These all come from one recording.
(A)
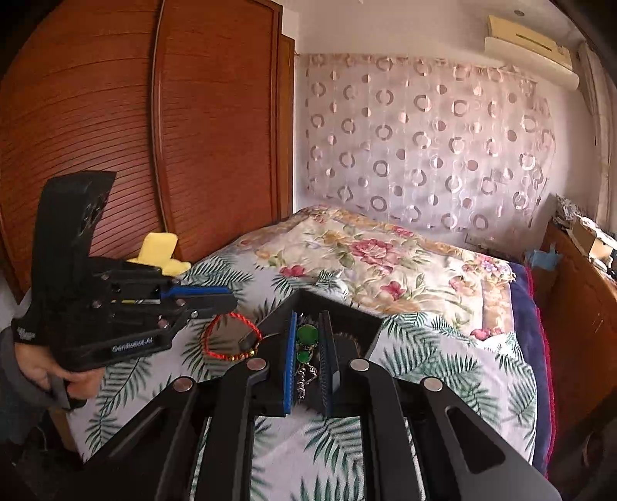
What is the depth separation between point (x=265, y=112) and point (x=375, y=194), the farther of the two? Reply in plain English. Around 3.0 ft deeper.
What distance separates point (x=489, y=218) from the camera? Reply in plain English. I'd say 4.9 ft.
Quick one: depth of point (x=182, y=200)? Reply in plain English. I'd estimate 2.9 ft.
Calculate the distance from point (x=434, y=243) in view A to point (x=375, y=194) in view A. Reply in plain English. Around 3.1 ft.
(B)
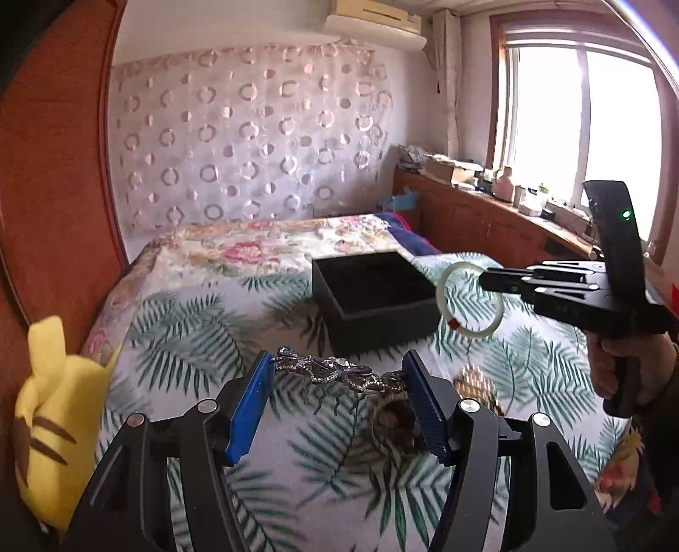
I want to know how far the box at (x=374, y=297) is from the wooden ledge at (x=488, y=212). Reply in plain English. I'd say 4.6 ft.
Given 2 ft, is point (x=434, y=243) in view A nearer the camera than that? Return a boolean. False
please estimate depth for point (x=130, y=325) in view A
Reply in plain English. 0.4 ft from the camera.
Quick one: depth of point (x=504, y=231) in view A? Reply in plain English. It's about 4.8 ft away.
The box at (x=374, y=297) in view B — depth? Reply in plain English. It's about 1.2 ft away.
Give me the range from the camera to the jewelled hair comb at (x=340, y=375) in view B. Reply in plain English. About 0.4 ft.
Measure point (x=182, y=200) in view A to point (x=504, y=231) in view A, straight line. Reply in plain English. Straight line: 7.3 ft.
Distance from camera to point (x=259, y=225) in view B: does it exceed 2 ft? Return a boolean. True
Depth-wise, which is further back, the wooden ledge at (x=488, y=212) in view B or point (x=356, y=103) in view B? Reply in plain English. Point (x=356, y=103) in view B, I'd say.
